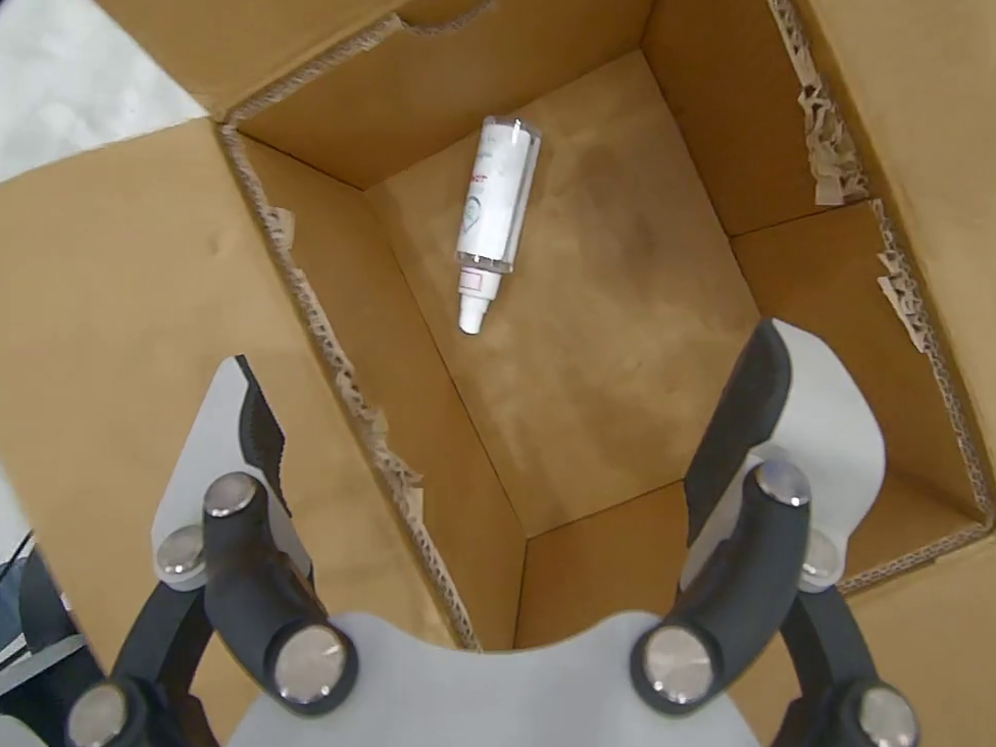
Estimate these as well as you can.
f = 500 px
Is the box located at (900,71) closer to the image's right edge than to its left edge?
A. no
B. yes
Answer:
B.
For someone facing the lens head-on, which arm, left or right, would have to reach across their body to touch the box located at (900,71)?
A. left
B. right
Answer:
B.
